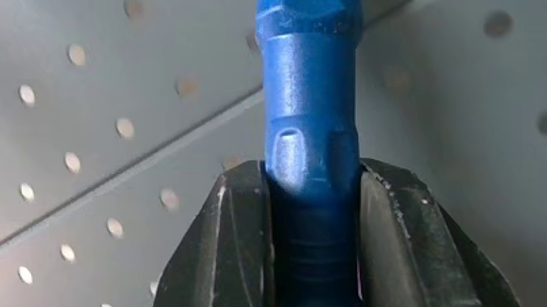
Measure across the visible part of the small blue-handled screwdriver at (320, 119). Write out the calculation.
True size ≈ 1.6 cm
Endpoints: (264, 119), (354, 119)
Size in the image = 354 − 264 = 90 px
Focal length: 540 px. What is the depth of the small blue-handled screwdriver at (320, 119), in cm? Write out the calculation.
Depth = focal length × true size / size in the image = 540 × 1.6 / 90 = 9.6 cm
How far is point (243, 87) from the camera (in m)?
0.134
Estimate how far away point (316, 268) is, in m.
0.087
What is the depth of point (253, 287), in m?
0.066
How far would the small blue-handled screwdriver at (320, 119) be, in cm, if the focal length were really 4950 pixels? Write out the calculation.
Depth = focal length × true size / size in the image = 4950 × 1.6 / 90 = 88.0 cm
